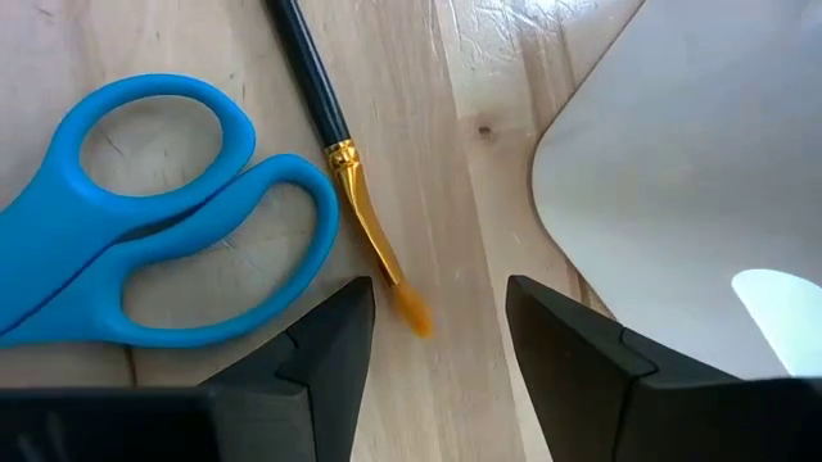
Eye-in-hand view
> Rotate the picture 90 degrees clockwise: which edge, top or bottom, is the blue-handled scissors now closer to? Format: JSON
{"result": "top"}
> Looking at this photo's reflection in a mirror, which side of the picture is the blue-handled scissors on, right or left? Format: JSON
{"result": "right"}
